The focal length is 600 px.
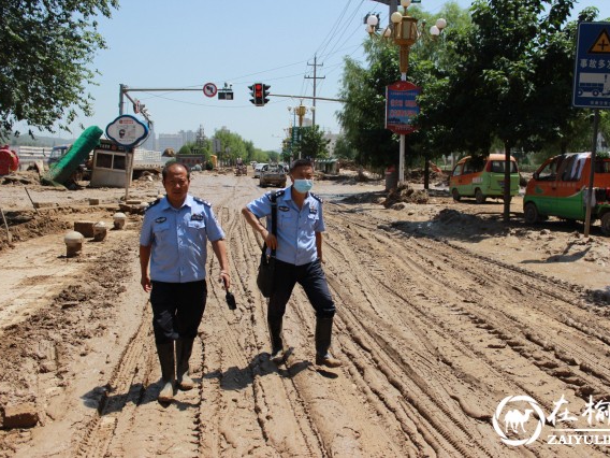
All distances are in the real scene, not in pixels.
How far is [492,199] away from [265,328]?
71.5 ft

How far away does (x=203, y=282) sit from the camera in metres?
4.82

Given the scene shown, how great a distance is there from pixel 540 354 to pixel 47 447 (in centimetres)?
420

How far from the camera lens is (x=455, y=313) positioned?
23.3ft

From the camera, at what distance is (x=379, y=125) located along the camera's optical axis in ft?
96.1

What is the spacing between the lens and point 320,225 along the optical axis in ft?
18.1

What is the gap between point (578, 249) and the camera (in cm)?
1085

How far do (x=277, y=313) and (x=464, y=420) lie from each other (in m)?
1.89

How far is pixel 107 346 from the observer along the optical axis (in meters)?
5.88

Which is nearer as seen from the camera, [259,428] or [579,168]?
[259,428]

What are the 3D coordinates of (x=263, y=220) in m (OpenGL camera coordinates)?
(-1.12, 0.22, -16.42)

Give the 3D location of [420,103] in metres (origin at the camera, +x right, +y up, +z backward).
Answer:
(3.32, 3.60, -17.29)

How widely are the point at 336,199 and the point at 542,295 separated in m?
21.4

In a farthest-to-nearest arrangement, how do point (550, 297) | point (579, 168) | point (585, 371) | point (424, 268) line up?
point (579, 168) > point (424, 268) > point (550, 297) > point (585, 371)

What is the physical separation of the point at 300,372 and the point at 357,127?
29.2 m

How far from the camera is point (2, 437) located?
4030 millimetres

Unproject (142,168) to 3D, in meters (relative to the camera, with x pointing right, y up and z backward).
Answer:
(-10.99, 4.10, -40.84)

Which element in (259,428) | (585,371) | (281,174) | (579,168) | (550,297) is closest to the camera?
(259,428)

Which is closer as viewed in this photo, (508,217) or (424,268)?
(424,268)

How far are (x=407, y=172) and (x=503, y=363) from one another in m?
40.7

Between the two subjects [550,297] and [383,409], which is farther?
[550,297]

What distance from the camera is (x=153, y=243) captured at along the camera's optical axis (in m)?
4.76

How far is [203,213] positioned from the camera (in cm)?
484
